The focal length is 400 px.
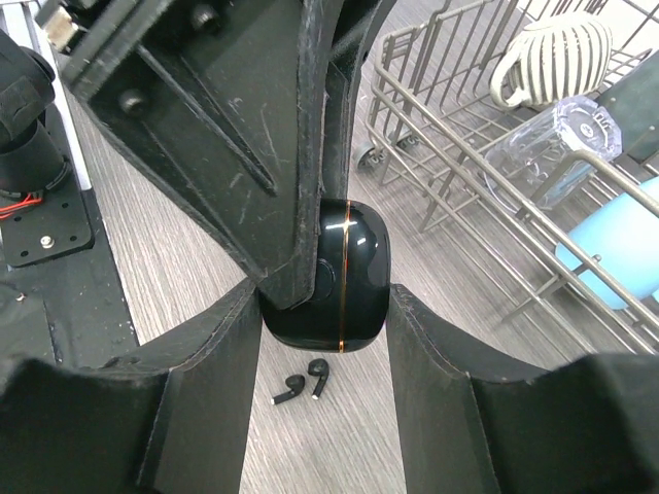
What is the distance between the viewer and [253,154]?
109mm

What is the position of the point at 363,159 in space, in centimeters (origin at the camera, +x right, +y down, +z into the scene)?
(3.6, -9.6, 44.4)

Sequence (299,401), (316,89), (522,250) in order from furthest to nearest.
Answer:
(522,250) → (299,401) → (316,89)

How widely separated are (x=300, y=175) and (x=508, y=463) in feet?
0.263

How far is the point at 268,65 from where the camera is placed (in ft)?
0.333

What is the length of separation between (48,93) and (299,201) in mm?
327

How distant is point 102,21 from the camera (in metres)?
0.091

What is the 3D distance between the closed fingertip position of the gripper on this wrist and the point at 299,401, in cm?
20.6

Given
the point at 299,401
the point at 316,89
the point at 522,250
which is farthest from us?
the point at 522,250

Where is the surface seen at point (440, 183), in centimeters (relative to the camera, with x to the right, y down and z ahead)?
(12.3, -7.1, 45.6)

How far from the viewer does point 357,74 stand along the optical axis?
0.473 feet

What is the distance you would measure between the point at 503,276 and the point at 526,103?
0.635 ft

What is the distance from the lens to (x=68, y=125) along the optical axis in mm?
437

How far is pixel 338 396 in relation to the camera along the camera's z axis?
32.9 centimetres

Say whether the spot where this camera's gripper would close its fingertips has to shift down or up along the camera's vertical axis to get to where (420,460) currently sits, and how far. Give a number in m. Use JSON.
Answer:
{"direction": "down", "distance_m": 0.031}

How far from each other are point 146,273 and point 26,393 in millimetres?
354

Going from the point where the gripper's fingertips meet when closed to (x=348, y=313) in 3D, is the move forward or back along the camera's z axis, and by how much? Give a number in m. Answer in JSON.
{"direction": "back", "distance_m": 0.019}

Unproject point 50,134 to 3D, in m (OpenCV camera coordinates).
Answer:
(-0.299, -0.120, 0.426)

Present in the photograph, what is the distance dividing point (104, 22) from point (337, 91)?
7.2cm

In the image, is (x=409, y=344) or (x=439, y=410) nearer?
(x=439, y=410)

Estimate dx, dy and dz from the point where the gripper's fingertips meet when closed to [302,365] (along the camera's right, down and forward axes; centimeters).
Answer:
(-2.1, 8.2, 18.8)

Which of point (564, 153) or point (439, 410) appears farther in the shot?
point (564, 153)

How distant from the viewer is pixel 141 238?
1.248ft

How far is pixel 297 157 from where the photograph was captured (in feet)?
0.356

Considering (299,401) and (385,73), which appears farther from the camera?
(299,401)

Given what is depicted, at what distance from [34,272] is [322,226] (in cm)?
34.0

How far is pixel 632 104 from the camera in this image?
0.412 metres
